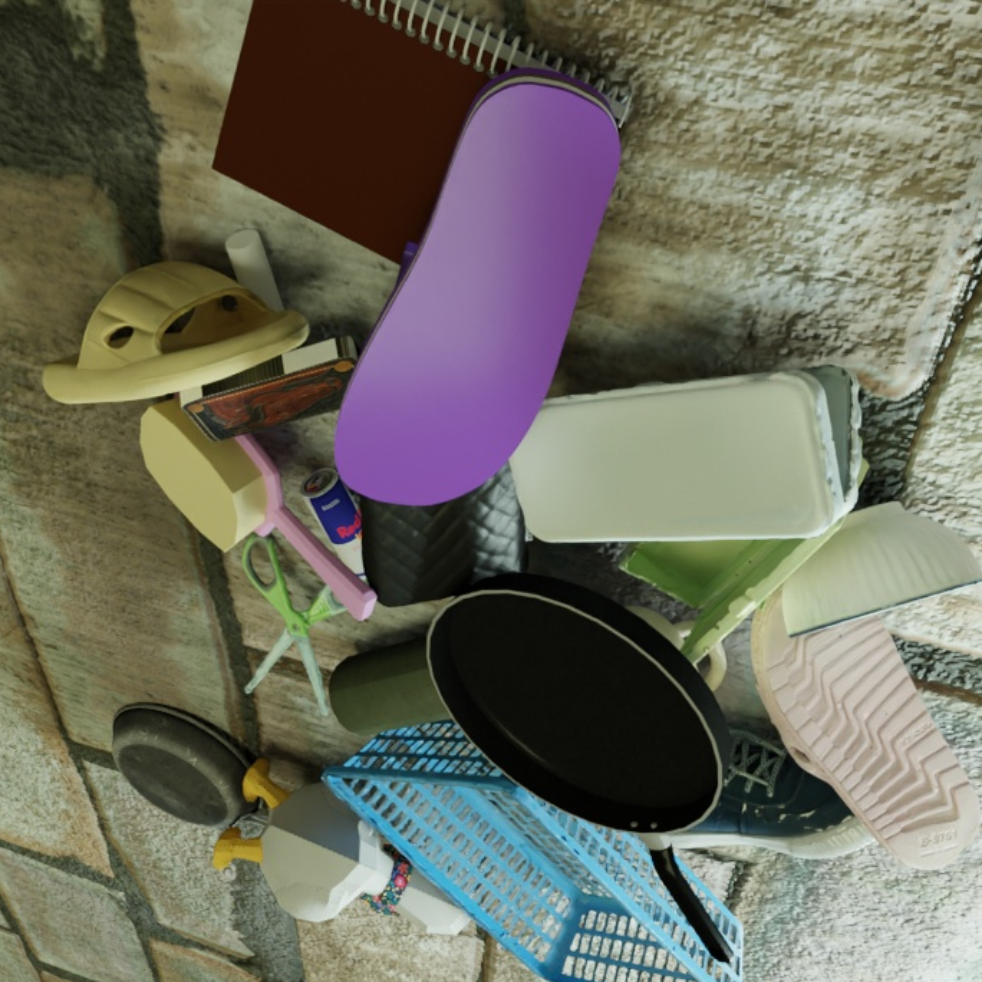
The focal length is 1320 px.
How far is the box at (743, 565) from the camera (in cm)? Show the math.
Opposite edges: (654, 588), (858, 439)
Actual span across the line of sight ≈ 15.8 cm
Span in pixels = sqrt((858 - 654)^2 + (588 - 439)^2) = 253 px
Distance = focal length * actual span / span in pixels = 1320 * 15.8 / 253 = 82.4 cm
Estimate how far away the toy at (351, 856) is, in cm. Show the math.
Opposite edges: (241, 784), (468, 929)
Actual span across the line of sight ≈ 26.8 cm
Span in pixels = sqrt((468 - 241)^2 + (929 - 784)^2) = 269 px
Distance = focal length * actual span / span in pixels = 1320 * 26.8 / 269 = 131.5 cm
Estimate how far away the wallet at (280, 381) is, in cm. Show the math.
Opposite edges: (182, 408), (357, 357)
Actual span across the line of sight ≈ 12.4 cm
Span in pixels = sqrt((357 - 182)^2 + (408 - 357)^2) = 182 px
Distance = focal length * actual span / span in pixels = 1320 * 12.4 / 182 = 89.9 cm
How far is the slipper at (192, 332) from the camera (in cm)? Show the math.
Opposite edges: (42, 387), (306, 320)
Actual span across the line of sight ≈ 18.1 cm
Span in pixels = sqrt((306 - 42)^2 + (387 - 320)^2) = 272 px
Distance = focal length * actual span / span in pixels = 1320 * 18.1 / 272 = 87.8 cm
